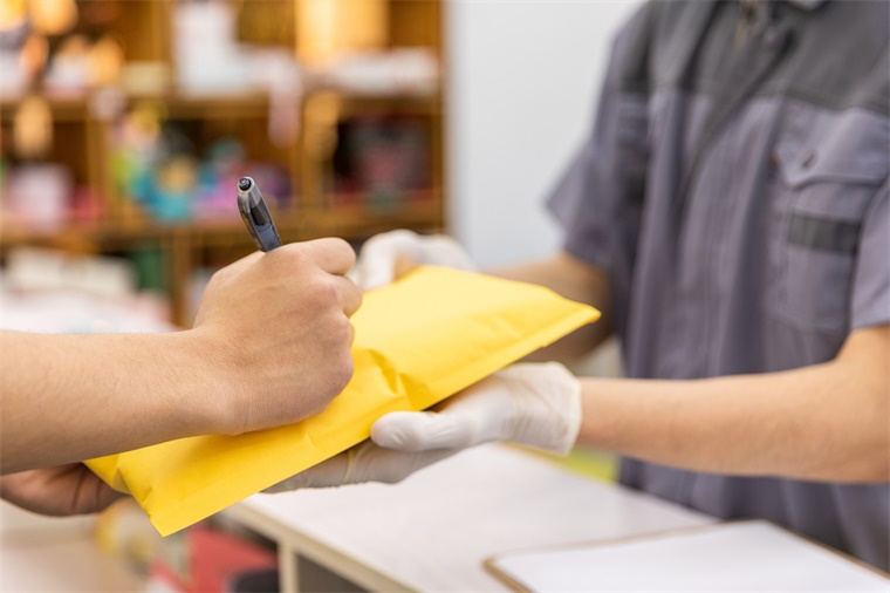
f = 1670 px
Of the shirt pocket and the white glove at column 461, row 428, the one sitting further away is the shirt pocket.
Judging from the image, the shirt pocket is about 0.13 m long.
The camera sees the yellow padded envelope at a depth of 0.88 m.
